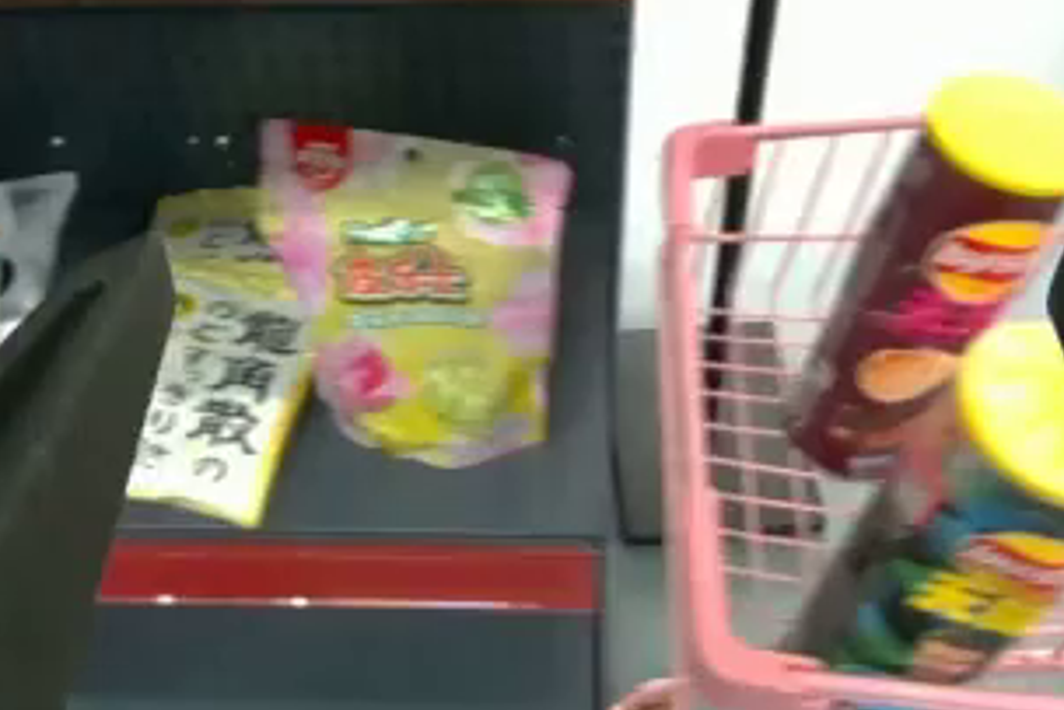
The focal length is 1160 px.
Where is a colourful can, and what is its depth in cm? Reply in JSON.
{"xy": [1006, 155], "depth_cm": 44.1}
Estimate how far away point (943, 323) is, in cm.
49.6
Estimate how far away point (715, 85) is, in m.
1.704
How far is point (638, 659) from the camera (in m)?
1.070
